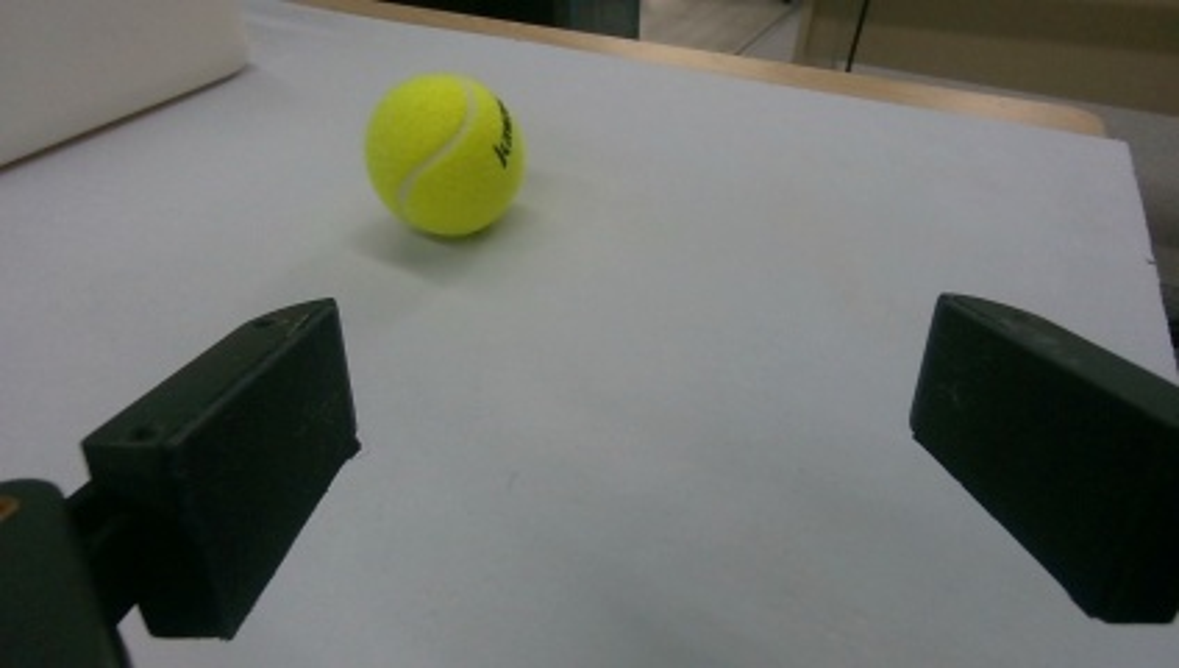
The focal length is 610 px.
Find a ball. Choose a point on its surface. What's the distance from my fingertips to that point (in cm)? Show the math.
Where the fingertips would meet: at (636, 368), depth ≈ 11.2 cm
Ball: at (440, 154), depth ≈ 23.1 cm
Ahead = object depth - fingertip depth = 23.1 - 11.2 = 11.9 cm
Right of the fingertips ≈ -6.5 cm
Down from the fingertips ≈ -7.5 cm
Distance = √(ahead² + right² + down²) = √(11.9² + (-6.5)² + (-7.5)²) = 15.5 cm
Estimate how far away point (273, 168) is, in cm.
32.9
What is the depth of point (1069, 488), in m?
0.070
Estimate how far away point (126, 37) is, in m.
0.356
